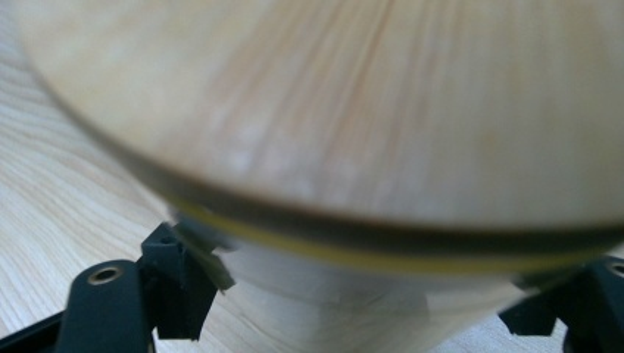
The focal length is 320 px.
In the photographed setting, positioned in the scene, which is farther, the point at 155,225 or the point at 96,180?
the point at 96,180

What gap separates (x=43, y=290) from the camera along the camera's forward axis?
167mm

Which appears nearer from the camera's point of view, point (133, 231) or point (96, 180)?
point (133, 231)

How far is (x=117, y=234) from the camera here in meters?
0.18

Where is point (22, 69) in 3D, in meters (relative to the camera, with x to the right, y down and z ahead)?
(-0.252, -0.093, 0.278)

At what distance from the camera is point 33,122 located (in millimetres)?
240

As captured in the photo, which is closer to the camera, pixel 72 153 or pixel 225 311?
pixel 225 311

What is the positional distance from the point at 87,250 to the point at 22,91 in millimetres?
176

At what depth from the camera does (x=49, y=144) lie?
0.744 ft

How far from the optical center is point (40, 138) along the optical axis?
0.23 metres

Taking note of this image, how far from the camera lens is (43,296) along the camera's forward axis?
0.17 metres

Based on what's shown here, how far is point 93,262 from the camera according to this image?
6.92 inches

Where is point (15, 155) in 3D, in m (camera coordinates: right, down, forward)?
(-0.206, -0.015, 0.222)

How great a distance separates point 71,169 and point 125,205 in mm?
54

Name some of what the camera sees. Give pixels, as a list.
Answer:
- wood-lidded jar (381, 111)

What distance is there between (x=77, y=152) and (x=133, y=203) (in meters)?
0.07

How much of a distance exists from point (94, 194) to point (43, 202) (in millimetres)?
31

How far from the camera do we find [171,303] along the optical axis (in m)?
0.07
